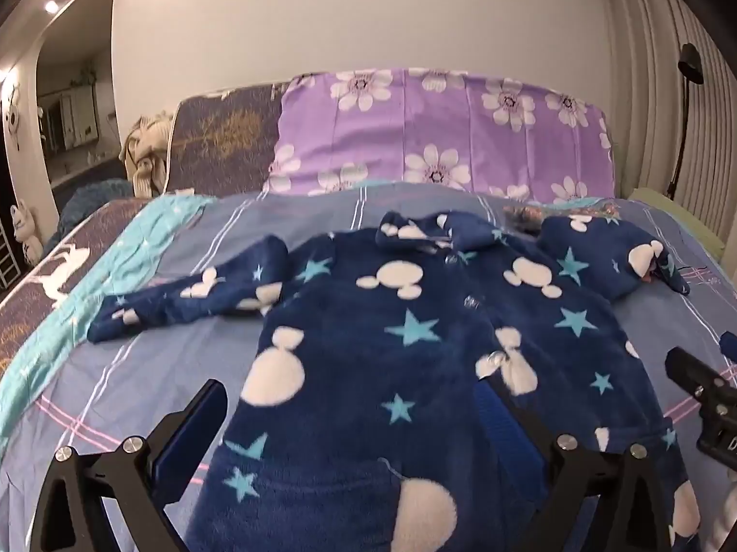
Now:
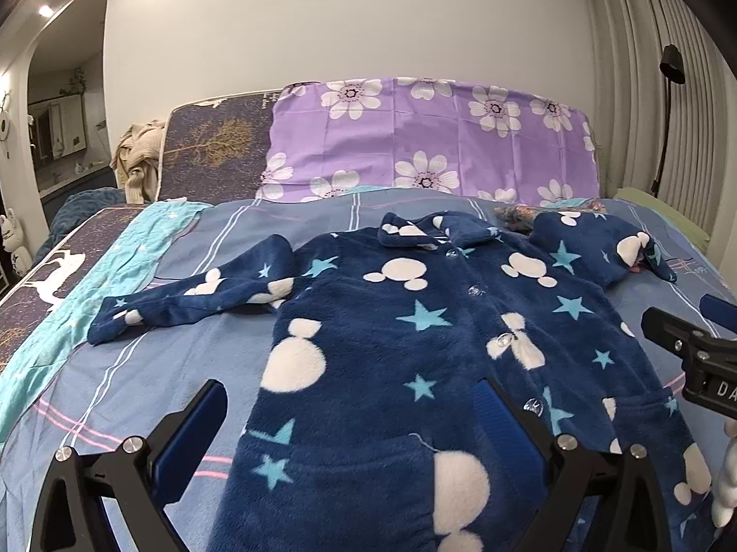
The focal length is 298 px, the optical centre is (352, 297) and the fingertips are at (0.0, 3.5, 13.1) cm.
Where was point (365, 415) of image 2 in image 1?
[338, 434]
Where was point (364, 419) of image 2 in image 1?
[336, 438]
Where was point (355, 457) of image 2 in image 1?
[321, 478]
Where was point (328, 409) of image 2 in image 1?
[302, 425]
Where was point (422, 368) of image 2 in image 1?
[402, 387]
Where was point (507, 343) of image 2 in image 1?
[497, 364]
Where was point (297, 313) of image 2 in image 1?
[282, 322]
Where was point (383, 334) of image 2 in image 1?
[367, 347]
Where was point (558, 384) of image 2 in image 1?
[548, 412]
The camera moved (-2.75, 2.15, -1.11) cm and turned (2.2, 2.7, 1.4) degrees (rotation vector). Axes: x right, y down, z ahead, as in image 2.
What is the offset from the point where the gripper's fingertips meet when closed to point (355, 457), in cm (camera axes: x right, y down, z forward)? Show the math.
Same point in image 1: (321, 478)
Lens distortion: too large to triangulate
Depth ≈ 17.5 cm
Right of the camera ≈ 0.2 cm
Down from the camera ≈ 10.5 cm
Offset = (right, down, depth) − fingertips = (0.2, 10.5, 17.5) − (0.0, 3.5, 13.1) = (0.2, 7.0, 4.4) cm
Would closing now pinch that exact spot? no
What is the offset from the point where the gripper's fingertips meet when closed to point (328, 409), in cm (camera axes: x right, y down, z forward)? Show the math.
Same point in image 1: (302, 425)
Lens distortion: too large to triangulate
Depth ≈ 21.3 cm
Right of the camera ≈ -1.8 cm
Down from the camera ≈ 8.5 cm
Offset = (right, down, depth) − fingertips = (-1.8, 8.5, 21.3) − (0.0, 3.5, 13.1) = (-1.8, 5.0, 8.2) cm
Would closing now pinch that exact spot? no
